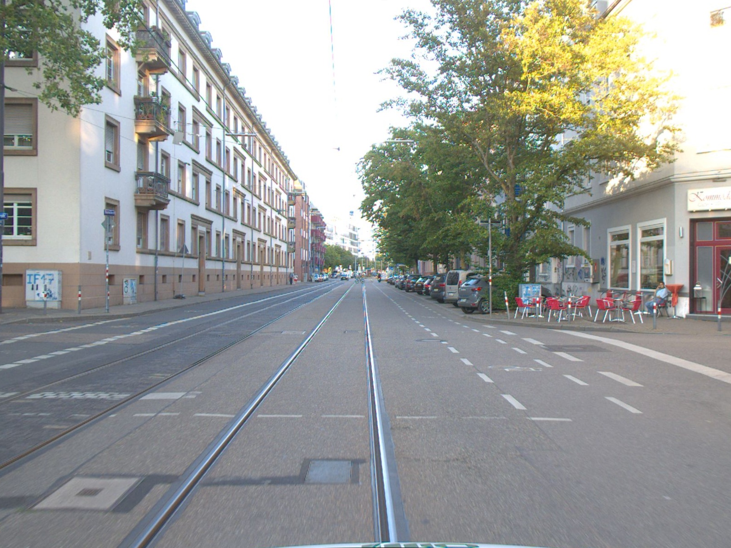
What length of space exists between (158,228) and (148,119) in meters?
5.80

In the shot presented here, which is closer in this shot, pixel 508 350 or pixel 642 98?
pixel 508 350

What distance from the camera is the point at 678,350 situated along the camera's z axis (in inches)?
601

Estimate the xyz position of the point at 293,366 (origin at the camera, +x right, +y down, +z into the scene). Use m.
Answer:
(-1.20, 1.46, 12.35)

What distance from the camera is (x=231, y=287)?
58844mm

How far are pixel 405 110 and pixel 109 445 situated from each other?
2527 centimetres

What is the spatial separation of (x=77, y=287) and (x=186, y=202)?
16.8 m

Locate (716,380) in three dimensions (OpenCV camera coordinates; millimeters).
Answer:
(5370, 1554, 11192)

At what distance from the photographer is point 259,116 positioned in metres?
74.2

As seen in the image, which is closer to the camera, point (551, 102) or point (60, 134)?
point (551, 102)

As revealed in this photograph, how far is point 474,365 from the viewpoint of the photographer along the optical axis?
1227cm

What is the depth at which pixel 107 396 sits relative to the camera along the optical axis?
934 centimetres

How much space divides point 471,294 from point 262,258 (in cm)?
5004

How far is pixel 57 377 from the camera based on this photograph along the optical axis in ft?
36.5

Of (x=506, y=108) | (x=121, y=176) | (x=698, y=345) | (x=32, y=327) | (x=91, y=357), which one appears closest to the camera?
(x=91, y=357)

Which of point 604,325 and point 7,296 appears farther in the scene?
point 7,296

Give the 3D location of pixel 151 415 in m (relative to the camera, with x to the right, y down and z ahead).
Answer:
(-2.34, 1.48, 8.13)

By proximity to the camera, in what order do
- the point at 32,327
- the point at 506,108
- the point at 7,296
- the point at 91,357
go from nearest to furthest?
1. the point at 91,357
2. the point at 32,327
3. the point at 506,108
4. the point at 7,296

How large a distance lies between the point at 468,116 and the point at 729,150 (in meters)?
9.42

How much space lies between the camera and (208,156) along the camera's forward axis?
50713 mm

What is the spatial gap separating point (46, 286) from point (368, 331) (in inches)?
438

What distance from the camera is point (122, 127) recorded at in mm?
32034

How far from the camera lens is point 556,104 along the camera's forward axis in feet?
77.9
